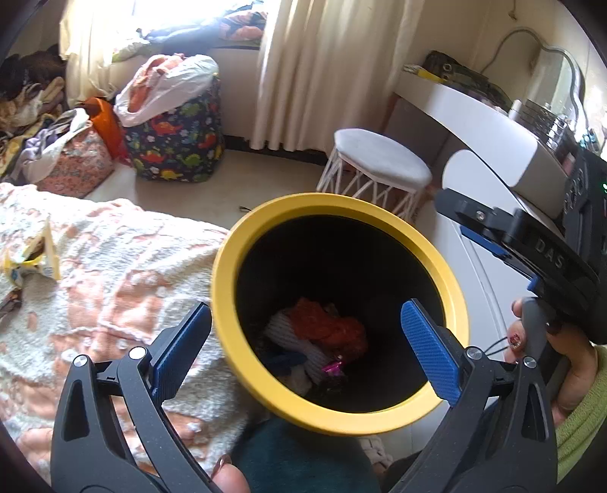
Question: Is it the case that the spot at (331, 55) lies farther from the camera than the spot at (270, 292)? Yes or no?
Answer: yes

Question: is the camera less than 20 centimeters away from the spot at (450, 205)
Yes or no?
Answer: yes

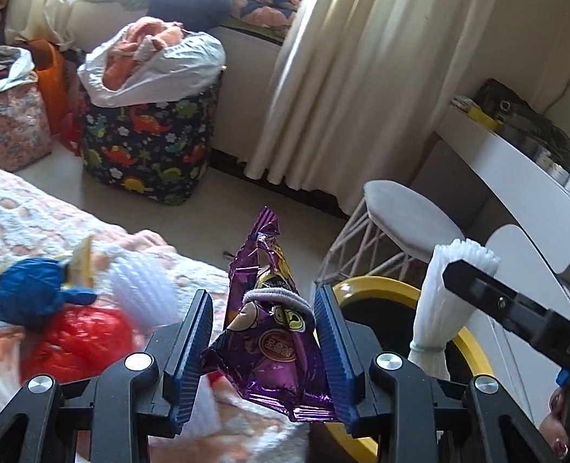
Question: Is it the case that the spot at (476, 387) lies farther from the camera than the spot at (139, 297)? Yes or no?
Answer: no

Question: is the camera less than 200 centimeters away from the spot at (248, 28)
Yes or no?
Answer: yes

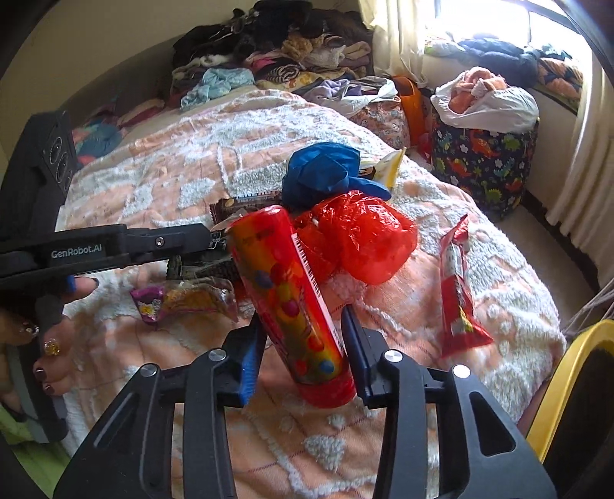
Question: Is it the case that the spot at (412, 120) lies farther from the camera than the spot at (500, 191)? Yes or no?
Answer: yes

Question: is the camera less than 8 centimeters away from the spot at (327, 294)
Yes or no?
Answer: no

